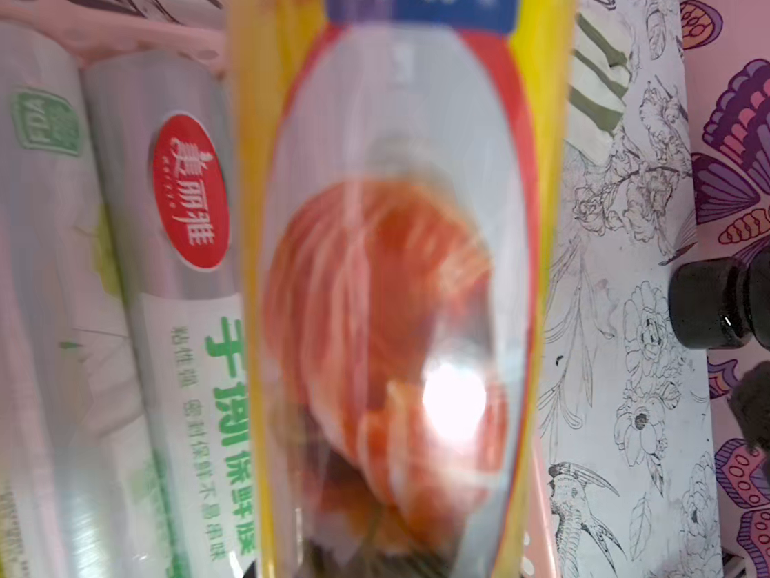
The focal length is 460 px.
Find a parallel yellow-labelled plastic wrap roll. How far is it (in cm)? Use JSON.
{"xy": [401, 27], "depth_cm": 4.7}
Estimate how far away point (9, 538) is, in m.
0.137
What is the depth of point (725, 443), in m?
0.570
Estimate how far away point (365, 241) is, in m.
0.050
